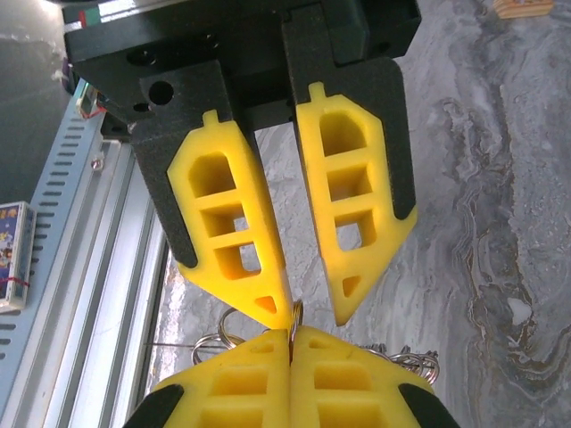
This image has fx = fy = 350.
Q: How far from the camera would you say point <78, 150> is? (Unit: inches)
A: I'd estimate 13.6 inches.
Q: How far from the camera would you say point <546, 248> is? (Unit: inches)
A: I'd estimate 11.9 inches.
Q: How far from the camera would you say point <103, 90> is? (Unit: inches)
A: I'd estimate 3.6 inches.
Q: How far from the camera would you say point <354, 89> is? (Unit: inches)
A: I'd estimate 3.3 inches.
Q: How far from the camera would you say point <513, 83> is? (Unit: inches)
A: I'd estimate 15.1 inches.
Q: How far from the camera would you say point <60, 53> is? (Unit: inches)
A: I'd estimate 15.7 inches.
